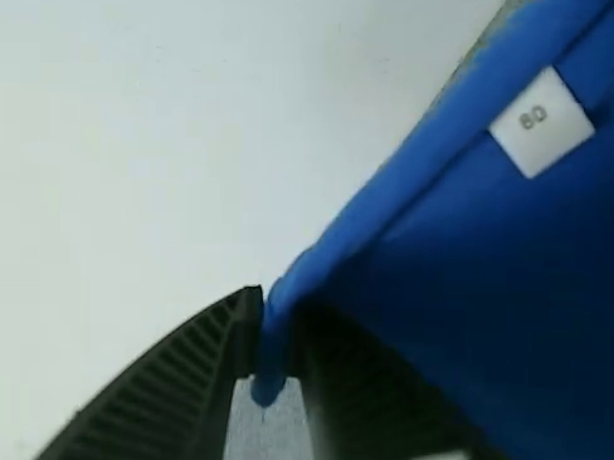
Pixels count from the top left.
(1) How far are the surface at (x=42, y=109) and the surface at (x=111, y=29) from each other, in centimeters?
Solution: 4.9 centimetres
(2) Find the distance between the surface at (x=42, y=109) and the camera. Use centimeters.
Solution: 25.3 centimetres
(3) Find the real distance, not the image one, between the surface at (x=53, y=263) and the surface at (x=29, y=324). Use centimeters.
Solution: 4.4 centimetres
